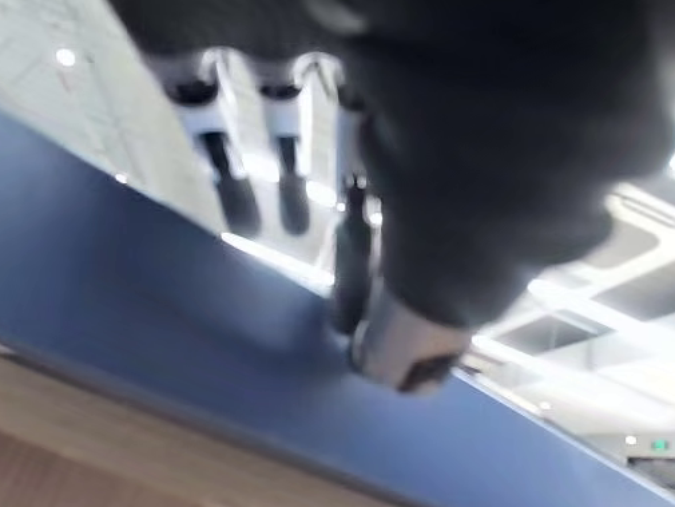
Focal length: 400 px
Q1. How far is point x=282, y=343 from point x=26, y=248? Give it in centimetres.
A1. 5.9

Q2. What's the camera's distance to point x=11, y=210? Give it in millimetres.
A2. 87

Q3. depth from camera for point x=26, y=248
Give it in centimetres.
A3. 8.6

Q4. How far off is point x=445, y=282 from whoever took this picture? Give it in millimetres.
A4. 72

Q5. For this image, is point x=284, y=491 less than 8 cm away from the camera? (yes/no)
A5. No

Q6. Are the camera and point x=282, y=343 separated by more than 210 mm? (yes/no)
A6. No

